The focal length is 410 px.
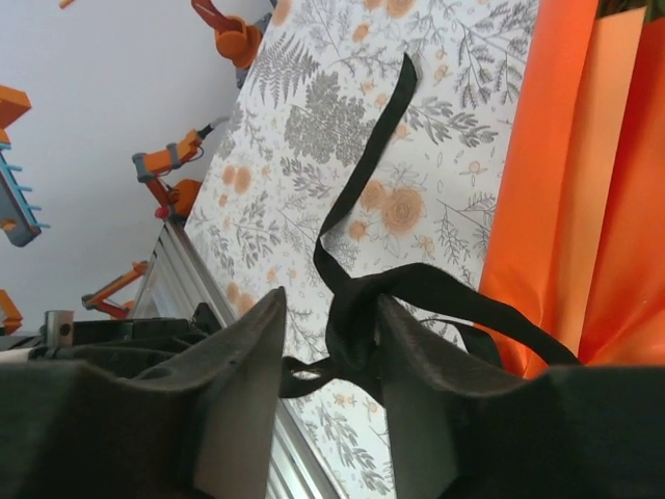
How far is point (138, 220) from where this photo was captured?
2.373 feet

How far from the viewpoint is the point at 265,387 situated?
0.104 meters

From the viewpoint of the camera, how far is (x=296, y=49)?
20.81 inches

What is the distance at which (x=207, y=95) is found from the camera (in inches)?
26.01

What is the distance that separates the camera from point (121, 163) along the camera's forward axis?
648 mm

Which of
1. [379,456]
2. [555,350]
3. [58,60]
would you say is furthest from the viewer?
[58,60]

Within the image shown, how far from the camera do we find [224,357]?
0.085m

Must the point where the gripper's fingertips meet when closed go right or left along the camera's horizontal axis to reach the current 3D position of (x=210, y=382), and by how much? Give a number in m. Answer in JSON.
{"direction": "left", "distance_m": 0.018}

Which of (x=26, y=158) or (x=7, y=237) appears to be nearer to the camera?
(x=26, y=158)

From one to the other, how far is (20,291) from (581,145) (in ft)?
2.651

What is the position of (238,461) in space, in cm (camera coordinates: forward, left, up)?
(7.7, 1.8, -4.1)

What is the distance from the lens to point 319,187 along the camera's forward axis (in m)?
0.470

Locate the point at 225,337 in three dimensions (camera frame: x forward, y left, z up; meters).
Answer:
(0.097, 0.026, -0.021)

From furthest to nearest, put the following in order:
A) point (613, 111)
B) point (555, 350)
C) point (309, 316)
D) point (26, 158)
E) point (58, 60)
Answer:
point (26, 158)
point (58, 60)
point (309, 316)
point (555, 350)
point (613, 111)

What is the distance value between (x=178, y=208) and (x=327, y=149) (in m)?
0.401

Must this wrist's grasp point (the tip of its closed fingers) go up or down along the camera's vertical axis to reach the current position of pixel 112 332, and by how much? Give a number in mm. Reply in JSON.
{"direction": "down", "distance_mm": 31}

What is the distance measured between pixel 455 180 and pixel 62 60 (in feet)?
1.736

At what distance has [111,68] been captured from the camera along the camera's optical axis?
56.6cm

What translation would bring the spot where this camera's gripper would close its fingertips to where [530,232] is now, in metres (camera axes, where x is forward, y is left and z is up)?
(0.099, -0.121, 0.029)

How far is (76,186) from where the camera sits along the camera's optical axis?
0.629 metres

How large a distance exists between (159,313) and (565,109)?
69.7cm

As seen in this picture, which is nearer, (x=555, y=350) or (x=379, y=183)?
(x=555, y=350)

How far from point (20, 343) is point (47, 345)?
0.221 feet

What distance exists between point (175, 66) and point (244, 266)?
325 millimetres

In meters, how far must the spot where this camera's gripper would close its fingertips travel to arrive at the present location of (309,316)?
0.317

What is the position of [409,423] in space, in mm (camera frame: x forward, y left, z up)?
(81, -15, -35)

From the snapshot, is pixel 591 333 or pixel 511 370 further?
pixel 511 370
